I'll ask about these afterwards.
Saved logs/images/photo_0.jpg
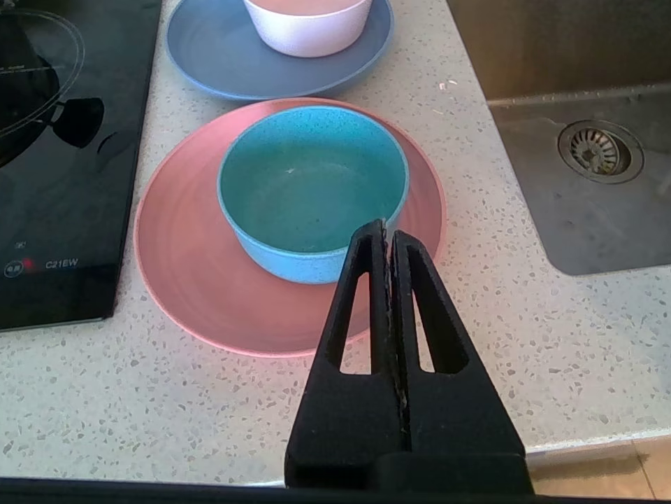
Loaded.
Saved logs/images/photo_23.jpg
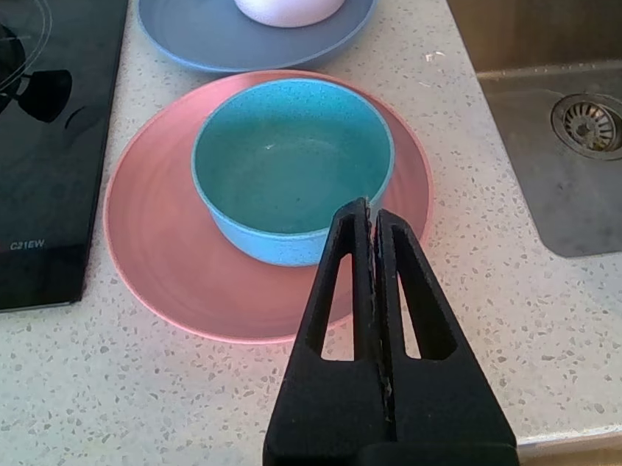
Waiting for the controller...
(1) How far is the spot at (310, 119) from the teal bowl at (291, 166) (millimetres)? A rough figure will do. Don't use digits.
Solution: thirty-two millimetres
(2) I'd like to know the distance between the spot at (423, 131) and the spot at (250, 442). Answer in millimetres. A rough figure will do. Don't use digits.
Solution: two hundred thirty-five millimetres
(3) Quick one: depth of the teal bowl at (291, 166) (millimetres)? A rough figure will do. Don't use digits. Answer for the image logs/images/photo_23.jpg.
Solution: three hundred nine millimetres
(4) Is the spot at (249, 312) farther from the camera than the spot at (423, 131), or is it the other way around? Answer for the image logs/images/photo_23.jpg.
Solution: the spot at (423, 131)
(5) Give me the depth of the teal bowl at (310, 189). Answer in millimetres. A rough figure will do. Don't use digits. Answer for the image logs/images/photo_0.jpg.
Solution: three hundred ten millimetres
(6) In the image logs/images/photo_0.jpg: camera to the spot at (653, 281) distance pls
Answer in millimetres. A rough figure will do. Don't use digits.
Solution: two hundred eighty-seven millimetres
